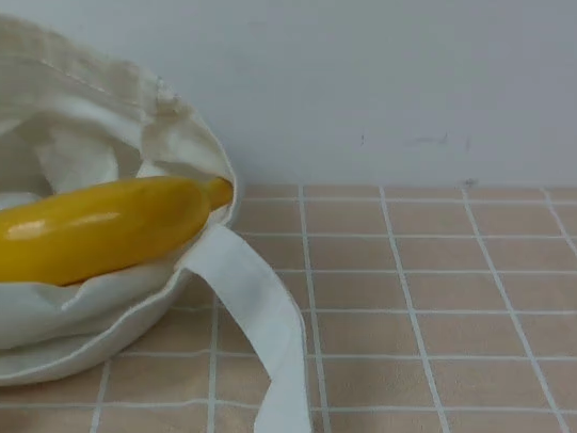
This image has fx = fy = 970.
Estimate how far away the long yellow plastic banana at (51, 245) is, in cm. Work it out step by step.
True size ≈ 3.8 cm
Endpoints: (41, 200), (61, 286)
Size in pixels = sqrt((61 - 41)^2 + (286 - 200)^2) = 88 px
Depth = focal length * true size / size in pixels = 970 * 3.8 / 88 = 41.9 cm
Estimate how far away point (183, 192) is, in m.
0.43
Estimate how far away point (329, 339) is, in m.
0.46
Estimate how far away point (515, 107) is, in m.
0.56
